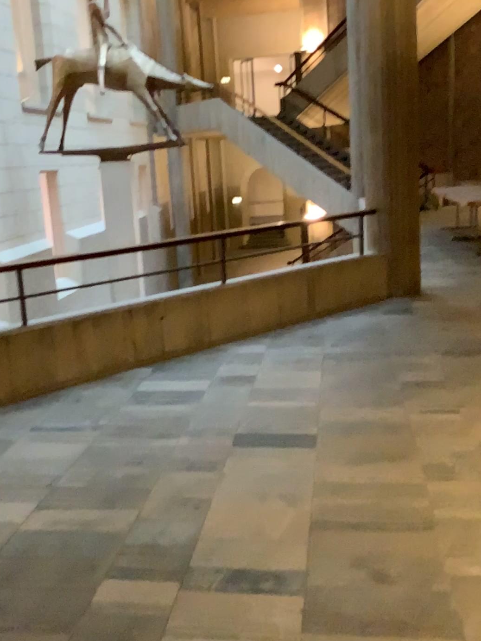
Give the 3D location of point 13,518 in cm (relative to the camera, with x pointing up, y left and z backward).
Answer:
(-88, 102, -329)

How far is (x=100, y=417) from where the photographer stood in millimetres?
4532

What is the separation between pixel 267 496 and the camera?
11.1 feet

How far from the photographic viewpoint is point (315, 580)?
107 inches

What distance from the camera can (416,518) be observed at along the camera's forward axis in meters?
3.14

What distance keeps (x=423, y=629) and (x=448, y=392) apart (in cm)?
234

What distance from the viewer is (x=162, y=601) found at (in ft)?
8.61

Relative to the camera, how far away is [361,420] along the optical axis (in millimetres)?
4248

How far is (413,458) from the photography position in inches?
146

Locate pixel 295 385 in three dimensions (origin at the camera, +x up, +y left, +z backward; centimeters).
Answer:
(-43, -36, -490)

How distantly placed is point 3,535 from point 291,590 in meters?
1.29

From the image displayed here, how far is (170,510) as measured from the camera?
10.8ft

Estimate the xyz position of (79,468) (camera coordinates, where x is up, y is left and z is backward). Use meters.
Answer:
(-0.76, 0.82, -3.77)

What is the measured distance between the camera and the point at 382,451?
3.82 meters
